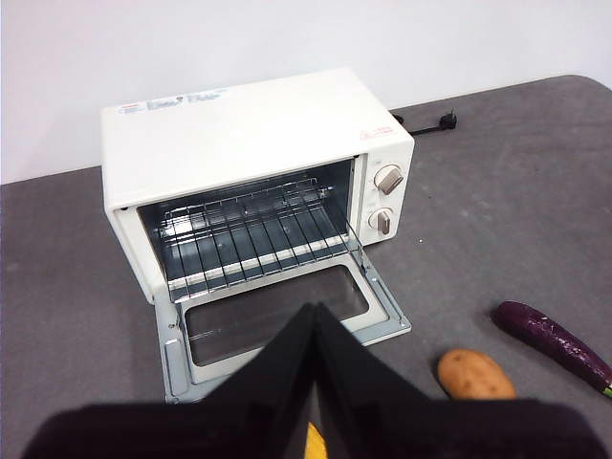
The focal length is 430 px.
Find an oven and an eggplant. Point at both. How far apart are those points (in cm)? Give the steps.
Oven: pixel (248, 115), depth ≈ 56.2 cm
Eggplant: pixel (554, 335), depth ≈ 52.8 cm
Difference across the image ≈ 46.6 cm
Depth difference = 56.2 - 52.8 = 3.4 cm
Total distance = √(difference across the image² + depth difference²) = √(46.6² + 3.4²) = 46.7 cm
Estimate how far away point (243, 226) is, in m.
0.662
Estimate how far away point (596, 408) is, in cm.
50.4
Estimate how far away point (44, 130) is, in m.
0.740
